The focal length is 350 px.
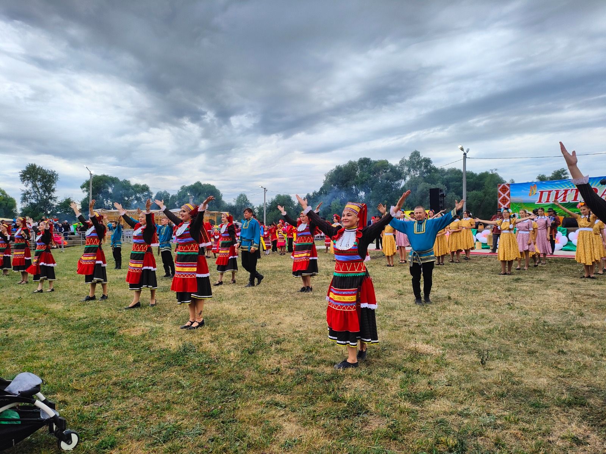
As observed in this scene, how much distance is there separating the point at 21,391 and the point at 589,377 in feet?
18.6

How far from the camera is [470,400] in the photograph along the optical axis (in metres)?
3.58

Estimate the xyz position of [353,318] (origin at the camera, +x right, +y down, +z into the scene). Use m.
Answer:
(0.61, 1.12, 4.26)

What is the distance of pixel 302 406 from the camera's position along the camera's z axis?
354 cm

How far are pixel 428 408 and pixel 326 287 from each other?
6422 mm

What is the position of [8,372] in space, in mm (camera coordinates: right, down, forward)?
(-3752, 1863, 4445)

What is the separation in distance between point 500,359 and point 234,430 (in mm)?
3492

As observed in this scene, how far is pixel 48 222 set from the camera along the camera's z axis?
9.32 metres

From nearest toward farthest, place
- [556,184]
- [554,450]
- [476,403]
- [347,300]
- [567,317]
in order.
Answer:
[554,450] → [476,403] → [347,300] → [567,317] → [556,184]

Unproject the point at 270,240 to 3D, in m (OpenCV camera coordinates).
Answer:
(-2.07, 0.88, 22.30)

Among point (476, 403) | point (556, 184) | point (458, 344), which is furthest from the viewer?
point (556, 184)

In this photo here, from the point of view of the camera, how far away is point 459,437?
9.76ft

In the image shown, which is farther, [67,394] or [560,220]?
[560,220]

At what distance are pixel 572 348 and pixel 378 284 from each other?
5329mm

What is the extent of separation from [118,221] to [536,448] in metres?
16.9

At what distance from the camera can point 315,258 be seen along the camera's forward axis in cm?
957

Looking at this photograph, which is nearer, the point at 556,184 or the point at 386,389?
the point at 386,389

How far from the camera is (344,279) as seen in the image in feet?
14.3

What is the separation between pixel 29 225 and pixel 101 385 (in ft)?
30.7

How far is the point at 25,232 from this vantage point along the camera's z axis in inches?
452

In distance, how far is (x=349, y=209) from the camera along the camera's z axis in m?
4.48

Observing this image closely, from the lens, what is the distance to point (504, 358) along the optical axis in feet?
15.1
